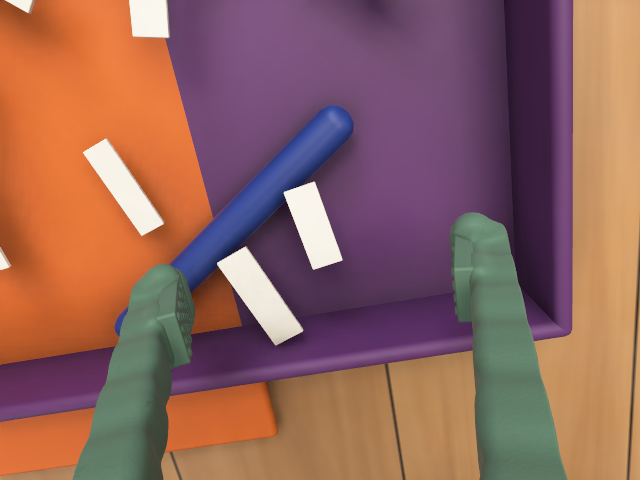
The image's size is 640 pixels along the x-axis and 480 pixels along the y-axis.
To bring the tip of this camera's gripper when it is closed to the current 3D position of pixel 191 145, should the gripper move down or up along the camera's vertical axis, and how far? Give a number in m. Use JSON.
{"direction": "up", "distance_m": 0.055}

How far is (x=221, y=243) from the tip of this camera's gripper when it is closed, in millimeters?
60

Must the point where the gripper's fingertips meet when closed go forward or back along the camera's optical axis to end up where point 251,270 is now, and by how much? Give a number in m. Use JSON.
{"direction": "forward", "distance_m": 0.033}

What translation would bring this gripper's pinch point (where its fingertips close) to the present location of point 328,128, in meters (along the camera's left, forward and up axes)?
(-0.004, 0.022, 0.058)

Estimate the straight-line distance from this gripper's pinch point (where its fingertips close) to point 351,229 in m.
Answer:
0.060

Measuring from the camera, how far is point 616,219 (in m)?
0.235

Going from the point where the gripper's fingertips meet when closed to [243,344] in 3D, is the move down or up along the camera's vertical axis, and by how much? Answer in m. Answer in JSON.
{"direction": "down", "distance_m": 0.041}

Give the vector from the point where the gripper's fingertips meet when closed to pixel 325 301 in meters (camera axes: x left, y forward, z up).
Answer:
(-0.004, 0.069, -0.022)

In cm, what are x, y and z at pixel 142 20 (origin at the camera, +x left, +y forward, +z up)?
(6.5, 16.9, 8.1)

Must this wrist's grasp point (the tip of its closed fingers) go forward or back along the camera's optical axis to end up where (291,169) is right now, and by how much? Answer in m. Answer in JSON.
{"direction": "forward", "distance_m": 0.028}

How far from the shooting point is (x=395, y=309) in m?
0.235

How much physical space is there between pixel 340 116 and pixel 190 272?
10.0cm

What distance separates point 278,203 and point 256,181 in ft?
0.046

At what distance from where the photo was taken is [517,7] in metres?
0.183

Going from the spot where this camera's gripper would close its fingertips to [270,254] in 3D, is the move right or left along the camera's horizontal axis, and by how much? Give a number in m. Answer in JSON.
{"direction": "left", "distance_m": 0.025}

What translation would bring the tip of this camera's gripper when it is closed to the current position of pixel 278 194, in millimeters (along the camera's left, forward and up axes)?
(18, 32, 31)

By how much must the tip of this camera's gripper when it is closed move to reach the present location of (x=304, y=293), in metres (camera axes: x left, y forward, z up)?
(0.008, 0.068, -0.017)

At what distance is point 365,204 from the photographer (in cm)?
22.5

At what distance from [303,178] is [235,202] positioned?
3.3 cm

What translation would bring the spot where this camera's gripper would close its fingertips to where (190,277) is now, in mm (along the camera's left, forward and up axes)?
(61, 45, -7)
